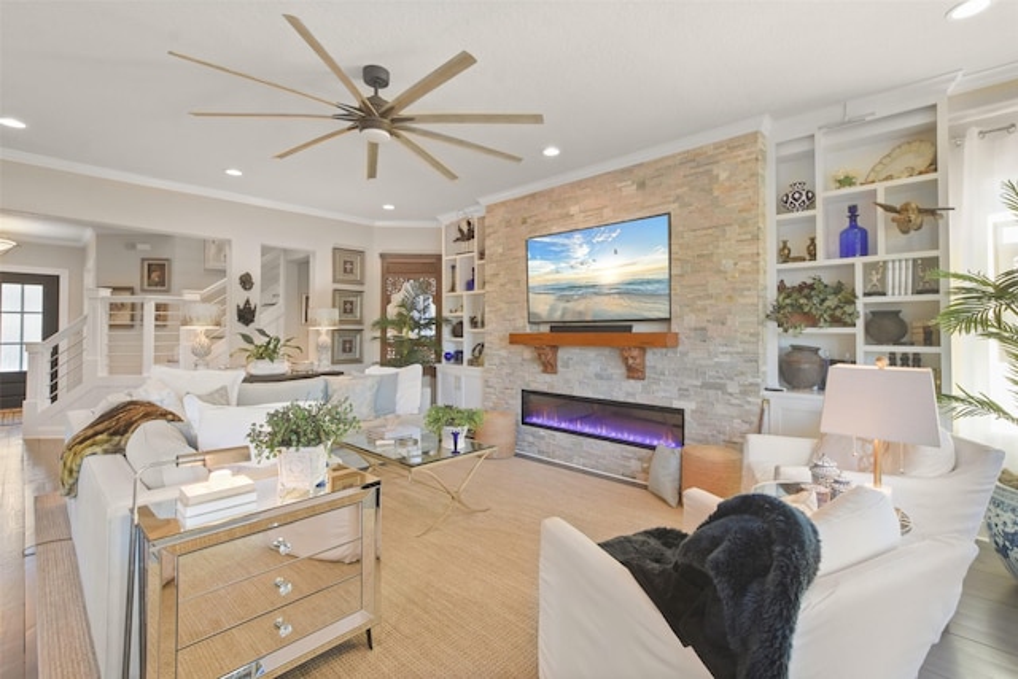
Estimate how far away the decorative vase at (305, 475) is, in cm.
180.8
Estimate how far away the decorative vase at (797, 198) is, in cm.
356.6
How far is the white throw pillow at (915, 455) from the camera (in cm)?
219.1
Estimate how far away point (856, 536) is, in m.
1.179
